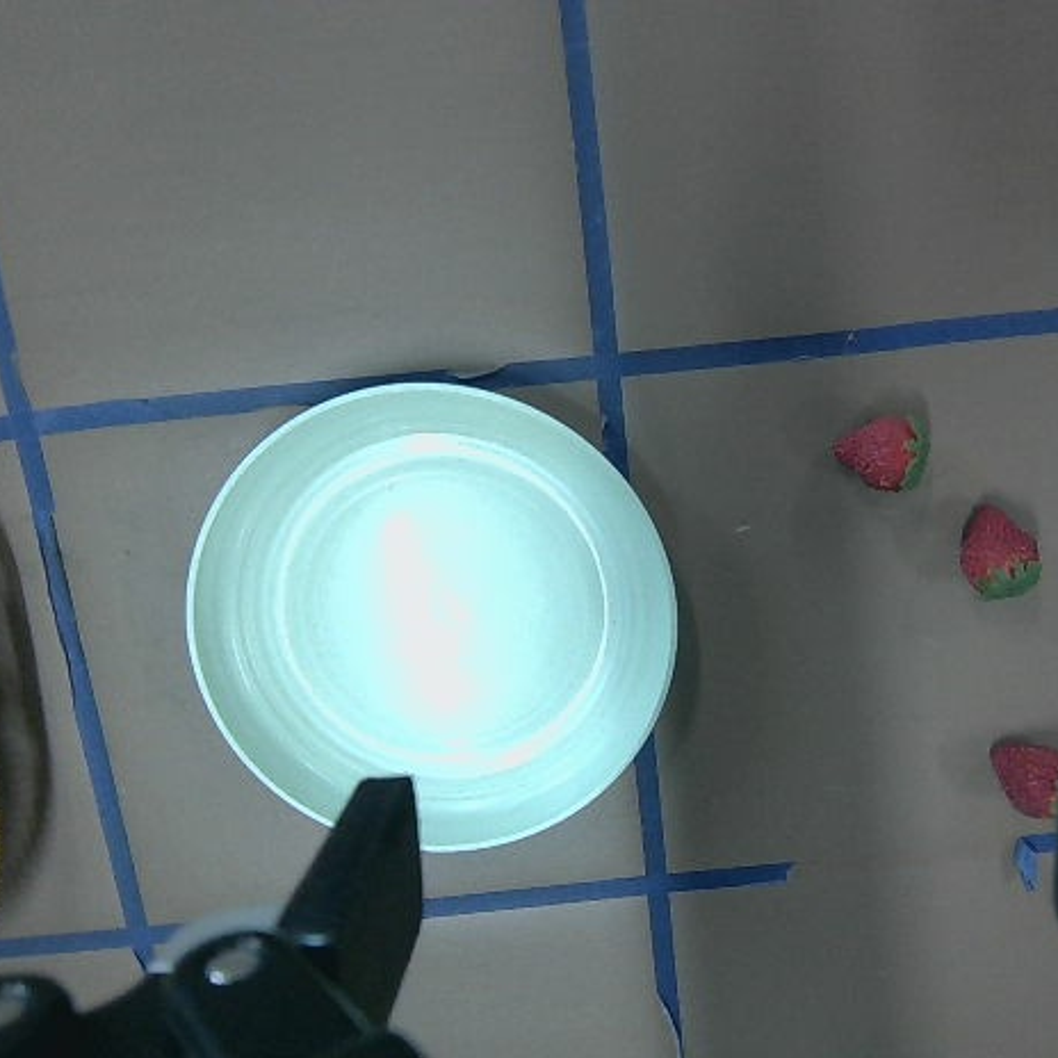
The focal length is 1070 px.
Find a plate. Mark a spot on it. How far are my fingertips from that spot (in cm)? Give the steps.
Where the fingertips would meet: at (736, 802), depth: about 15.9 cm
Plate: at (429, 616), depth: about 45.3 cm
Forward = object depth - fingertip depth = 45.3 - 15.9 = 29.4 cm
Right of the fingertips: about -10.9 cm
Down from the fingertips: about -0.8 cm
Straight-line distance = sqrt(forward^2 + right^2 + down^2) = sqrt(29.4^2 + (-10.9)^2 + (-0.8)^2) = 31.4 cm
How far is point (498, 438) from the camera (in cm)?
43.0
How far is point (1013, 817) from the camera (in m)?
0.491
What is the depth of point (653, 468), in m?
0.447
